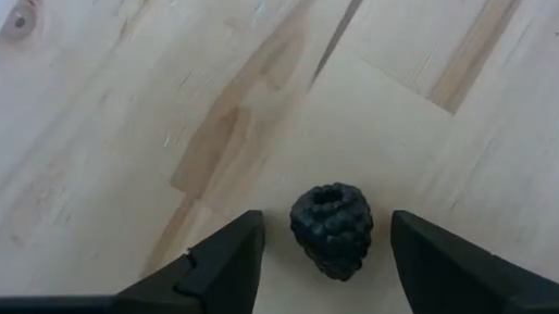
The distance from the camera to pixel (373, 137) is 11.1 cm.
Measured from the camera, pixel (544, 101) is 11.2 cm away.
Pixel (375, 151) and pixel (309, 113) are 2.4 cm apart.
